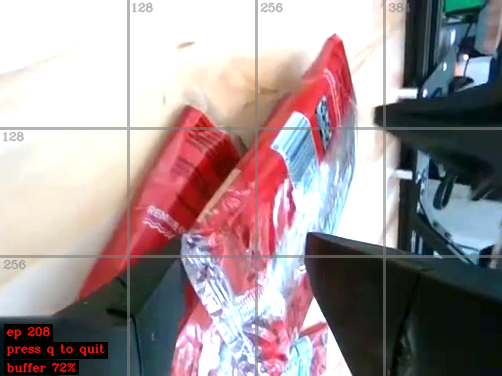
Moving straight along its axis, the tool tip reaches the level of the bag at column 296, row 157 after 2.3 inches.
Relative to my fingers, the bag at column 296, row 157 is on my right.
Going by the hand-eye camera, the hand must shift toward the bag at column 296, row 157 up.
